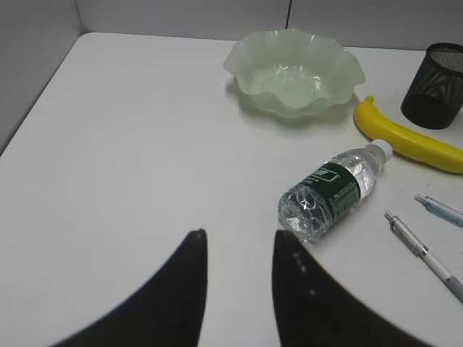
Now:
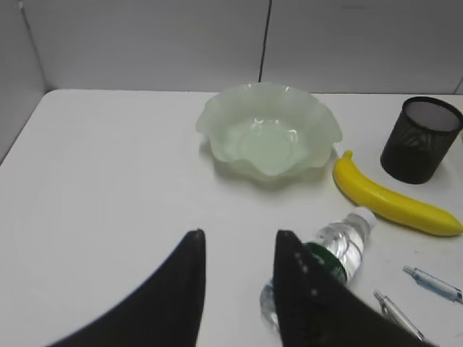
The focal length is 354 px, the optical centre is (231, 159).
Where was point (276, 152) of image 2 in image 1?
[299, 95]
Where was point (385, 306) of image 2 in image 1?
[394, 224]
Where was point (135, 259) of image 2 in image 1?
[166, 175]
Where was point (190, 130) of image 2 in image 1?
[217, 73]
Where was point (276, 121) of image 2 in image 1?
[300, 67]
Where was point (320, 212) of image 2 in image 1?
[339, 147]
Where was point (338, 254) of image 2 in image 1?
[353, 174]
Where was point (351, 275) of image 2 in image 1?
[364, 192]
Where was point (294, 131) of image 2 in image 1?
[318, 77]
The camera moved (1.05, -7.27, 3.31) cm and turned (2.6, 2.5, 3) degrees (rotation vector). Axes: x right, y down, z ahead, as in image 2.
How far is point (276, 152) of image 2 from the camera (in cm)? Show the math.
Match in image 1: (299, 95)
Lens distortion: small
Without the rotation = (299, 95) rotated by (-2.6, -2.5, -3) degrees = (280, 109)
Parallax in y = 109 − 152 = -43 px
Pixels from centre = 109 − 159 = -50 px
Depth = (focal length × move down − pixels from centre × move ahead) ÷ parallax = (354 × (-7.27) − (-50) × 3.31) ÷ (-43) = (-2573.58 − (-165.5)) ÷ (-43) = -2408.08 ÷ (-43) = 56.0 cm
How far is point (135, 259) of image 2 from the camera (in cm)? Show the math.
Match in image 1: (166, 175)
Lens distortion: small
Without the rotation = (166, 175) rotated by (-2.6, -2.5, -3) degrees = (151, 195)
Parallax in y = 195 − 259 = -64 px
Pixels from centre = 195 − 159 = 36 px
Depth = (focal length × move down − pixels from centre × move ahead) ÷ parallax = (354 × (-7.27) − 36 × 3.31) ÷ (-64) = (-2573.58 − 119.16) ÷ (-64) = -2692.74 ÷ (-64) = 42.1 cm
